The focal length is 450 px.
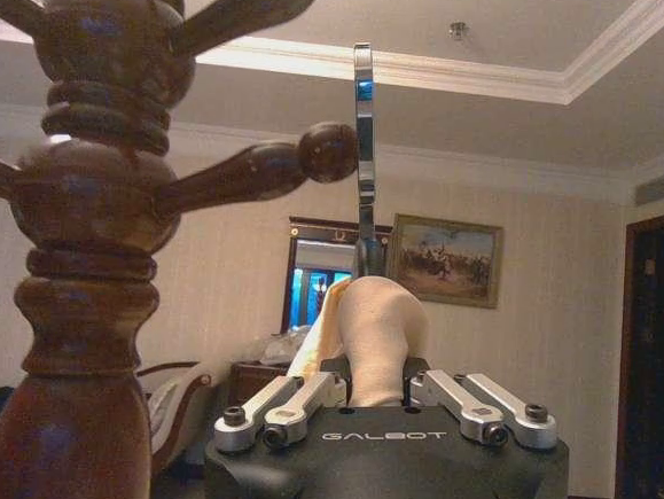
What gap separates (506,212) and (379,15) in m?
1.903

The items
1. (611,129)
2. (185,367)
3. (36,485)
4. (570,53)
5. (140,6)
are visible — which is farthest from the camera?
(185,367)

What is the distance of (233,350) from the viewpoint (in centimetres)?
304.0

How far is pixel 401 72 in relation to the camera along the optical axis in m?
2.450

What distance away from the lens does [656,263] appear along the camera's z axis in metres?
3.227

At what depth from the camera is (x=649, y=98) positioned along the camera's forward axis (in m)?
2.324

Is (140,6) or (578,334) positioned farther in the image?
(578,334)

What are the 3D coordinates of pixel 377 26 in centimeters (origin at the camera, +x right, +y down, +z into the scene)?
(22.2, -107.1, 219.5)

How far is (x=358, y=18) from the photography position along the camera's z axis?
2154 millimetres

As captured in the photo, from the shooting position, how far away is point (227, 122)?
3.290 m

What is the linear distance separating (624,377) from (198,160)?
3509 millimetres

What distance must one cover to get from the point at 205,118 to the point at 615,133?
8.976 ft

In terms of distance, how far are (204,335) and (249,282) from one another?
497mm

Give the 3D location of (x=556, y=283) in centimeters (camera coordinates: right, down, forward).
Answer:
(170.9, 26.2, 336.6)

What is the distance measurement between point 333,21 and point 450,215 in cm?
172.5

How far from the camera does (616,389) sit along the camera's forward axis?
128.98 inches

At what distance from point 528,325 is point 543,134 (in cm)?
138.0

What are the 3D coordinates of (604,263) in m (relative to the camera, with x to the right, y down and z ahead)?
(2.100, 0.106, 3.392)

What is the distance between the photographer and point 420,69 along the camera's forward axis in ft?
8.007

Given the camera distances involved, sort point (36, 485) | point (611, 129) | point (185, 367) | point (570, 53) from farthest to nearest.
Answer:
1. point (185, 367)
2. point (611, 129)
3. point (570, 53)
4. point (36, 485)

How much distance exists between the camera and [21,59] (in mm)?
2696

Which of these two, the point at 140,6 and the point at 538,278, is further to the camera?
the point at 538,278

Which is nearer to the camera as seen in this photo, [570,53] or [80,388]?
[80,388]
